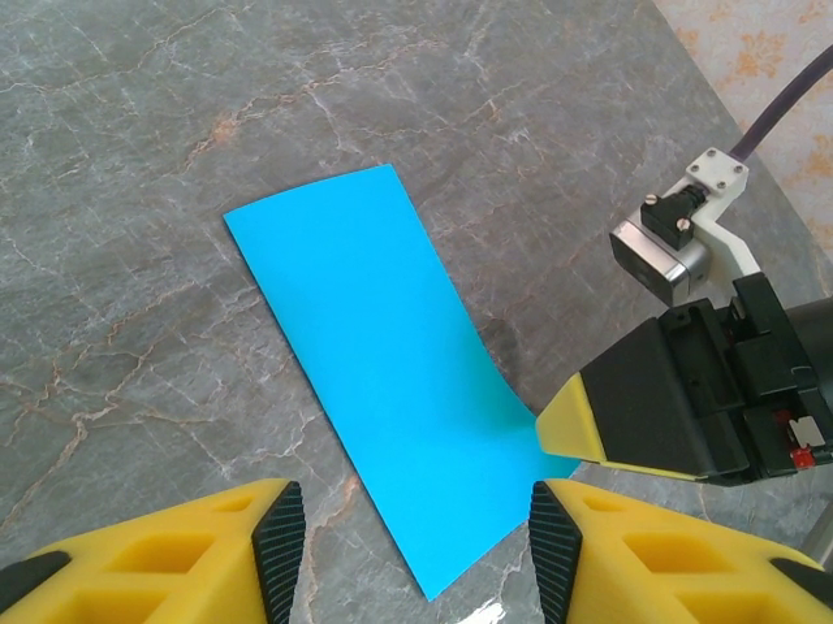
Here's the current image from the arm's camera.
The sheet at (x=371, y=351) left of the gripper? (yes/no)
yes

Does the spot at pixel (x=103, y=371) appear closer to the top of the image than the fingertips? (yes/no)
Yes.

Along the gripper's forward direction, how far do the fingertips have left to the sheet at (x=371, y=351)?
The sheet at (x=371, y=351): 142 millimeters.

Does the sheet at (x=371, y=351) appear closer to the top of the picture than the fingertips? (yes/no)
Yes.

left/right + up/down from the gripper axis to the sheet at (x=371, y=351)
It's 22 millimeters to the left and 50 millimeters down in the gripper's frame.

